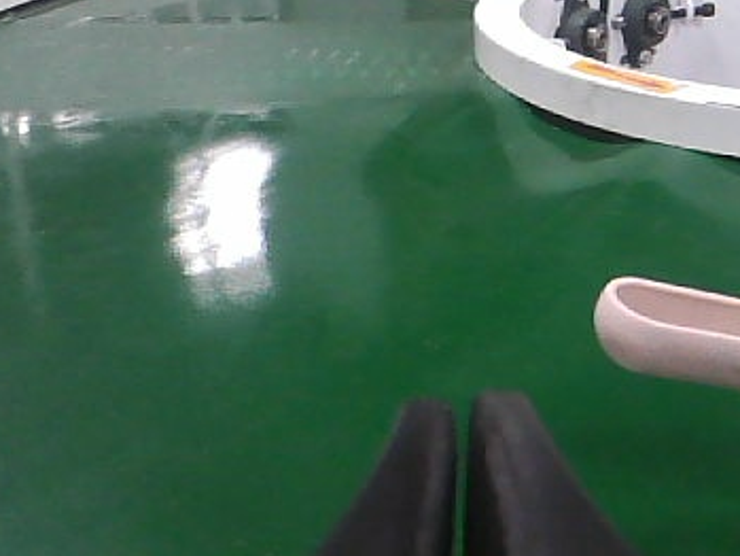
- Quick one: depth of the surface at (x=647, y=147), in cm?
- 66.1 centimetres.
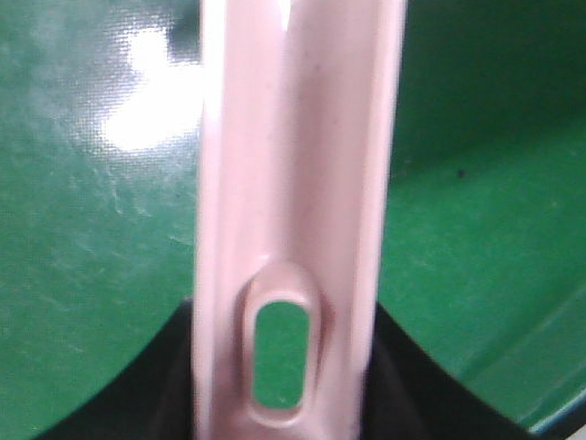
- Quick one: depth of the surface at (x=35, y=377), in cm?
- 22.8 centimetres.
